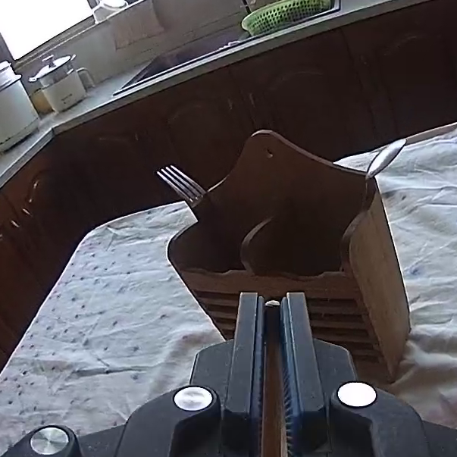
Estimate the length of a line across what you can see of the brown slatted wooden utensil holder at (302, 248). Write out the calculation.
True size: about 16.1 cm
Edge pixels: (196, 217), (403, 281)
Size in the image = sqrt((403 - 196)^2 + (281 - 217)^2) = 217 px
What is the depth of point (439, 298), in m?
0.357
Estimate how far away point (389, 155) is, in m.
0.569
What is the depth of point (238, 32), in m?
1.616
